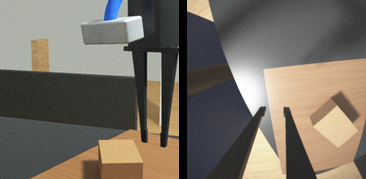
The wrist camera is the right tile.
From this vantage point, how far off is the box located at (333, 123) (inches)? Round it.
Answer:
8
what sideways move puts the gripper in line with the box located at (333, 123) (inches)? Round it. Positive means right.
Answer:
5
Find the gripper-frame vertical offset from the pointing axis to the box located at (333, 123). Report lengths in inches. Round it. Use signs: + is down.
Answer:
3
